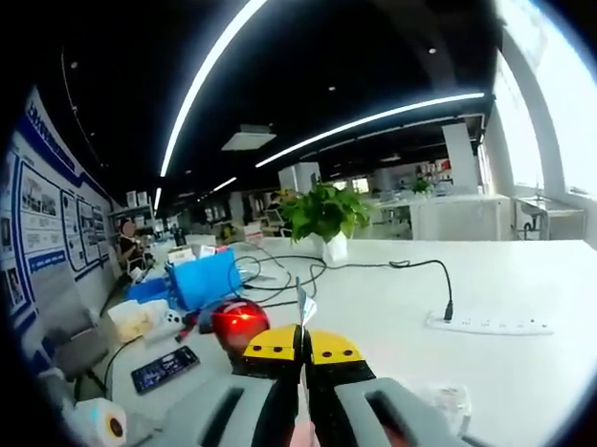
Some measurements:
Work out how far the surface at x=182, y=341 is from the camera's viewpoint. 0.36 m
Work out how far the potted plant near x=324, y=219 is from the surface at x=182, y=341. 0.60 m
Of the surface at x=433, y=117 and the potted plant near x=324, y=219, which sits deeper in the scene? the surface at x=433, y=117
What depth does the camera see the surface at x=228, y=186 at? 5.47 m
